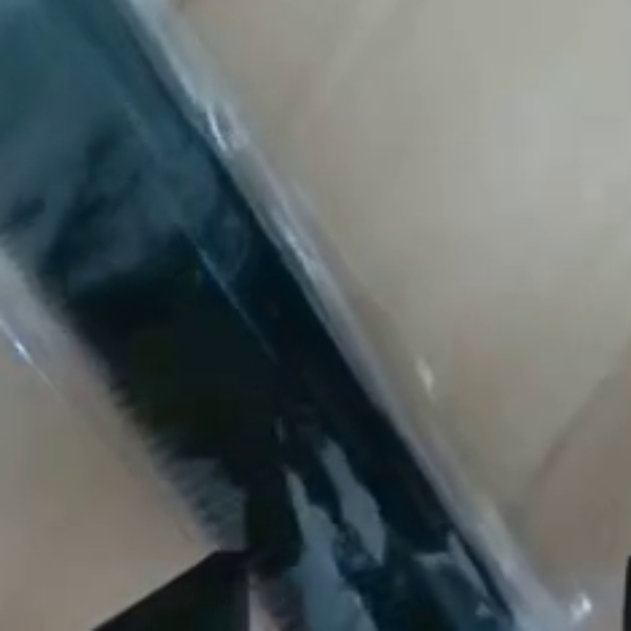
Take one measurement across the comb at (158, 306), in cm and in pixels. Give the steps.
Real size ≈ 2.7 cm
Edges: (93, 356), (264, 227)
Size in the image = √((264 − 93)² + (356 − 227)²) = 214 px
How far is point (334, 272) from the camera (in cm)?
10.8
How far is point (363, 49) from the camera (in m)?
0.101
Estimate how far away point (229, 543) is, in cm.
11.7
